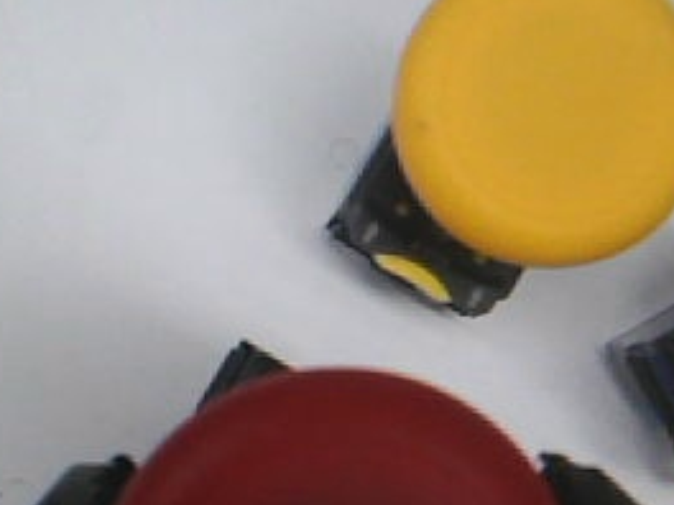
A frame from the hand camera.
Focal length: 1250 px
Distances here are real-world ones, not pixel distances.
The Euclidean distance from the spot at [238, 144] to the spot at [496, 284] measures 2.3in.
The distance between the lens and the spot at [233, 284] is 8.6in.
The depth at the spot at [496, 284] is 7.3in.
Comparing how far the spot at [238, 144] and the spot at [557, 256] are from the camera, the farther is the spot at [238, 144].
